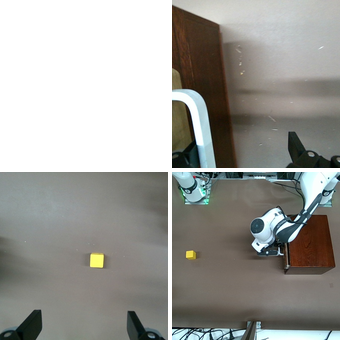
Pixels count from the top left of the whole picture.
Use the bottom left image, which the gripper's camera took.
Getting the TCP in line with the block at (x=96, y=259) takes 0.020 meters right and 0.020 meters up.
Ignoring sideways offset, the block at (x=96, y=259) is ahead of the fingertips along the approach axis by 0.391 meters.
